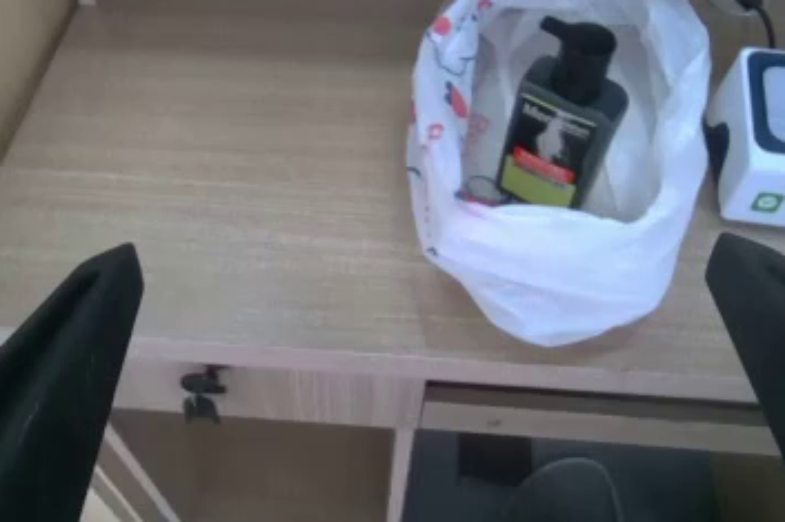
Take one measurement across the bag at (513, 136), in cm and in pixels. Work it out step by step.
True size ≈ 19.7 cm
Endpoints: (410, 132), (704, 144)
Size in pixels = √((704 − 410)² + (144 − 132)²) = 294 px
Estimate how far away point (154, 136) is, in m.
0.553
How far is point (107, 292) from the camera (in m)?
0.116
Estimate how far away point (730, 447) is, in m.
0.562
